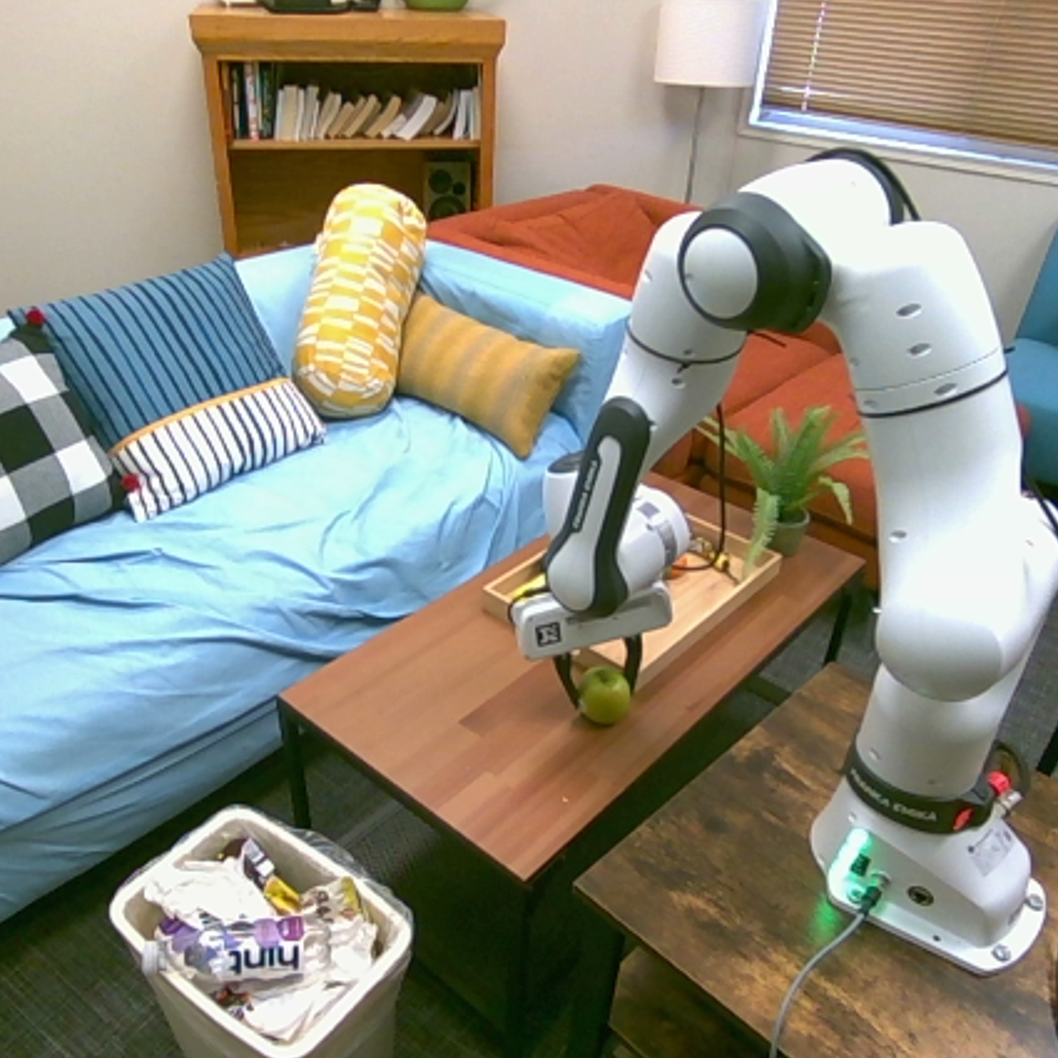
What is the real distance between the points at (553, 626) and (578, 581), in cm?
19.6
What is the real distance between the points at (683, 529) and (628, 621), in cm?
18.5
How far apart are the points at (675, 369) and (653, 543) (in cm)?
21.1
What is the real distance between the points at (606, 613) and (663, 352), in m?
0.283
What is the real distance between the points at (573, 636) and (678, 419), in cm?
37.8
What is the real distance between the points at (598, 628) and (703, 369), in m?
0.414
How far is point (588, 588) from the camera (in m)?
1.034
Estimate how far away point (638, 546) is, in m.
1.046
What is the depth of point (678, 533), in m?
1.087
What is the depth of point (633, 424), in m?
0.937
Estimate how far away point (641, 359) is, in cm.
93.6
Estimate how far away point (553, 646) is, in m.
1.237
